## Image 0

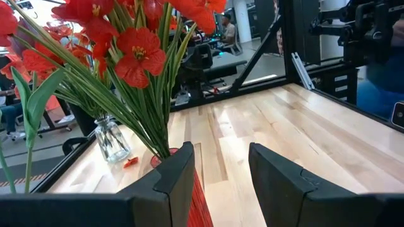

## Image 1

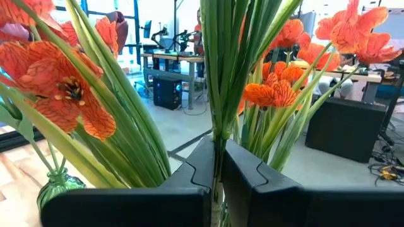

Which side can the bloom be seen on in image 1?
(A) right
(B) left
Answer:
(B)
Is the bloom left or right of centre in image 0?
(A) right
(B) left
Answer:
(B)
